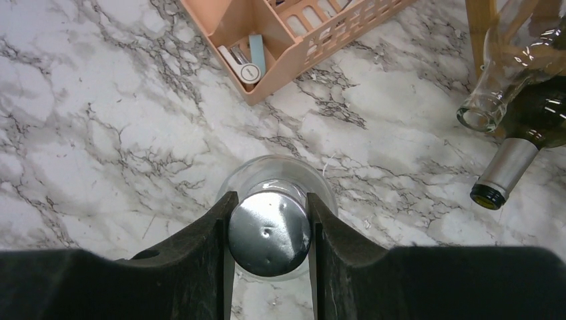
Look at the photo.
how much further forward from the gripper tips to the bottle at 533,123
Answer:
12.2 centimeters along the approach axis.
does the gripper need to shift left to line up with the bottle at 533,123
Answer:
nope
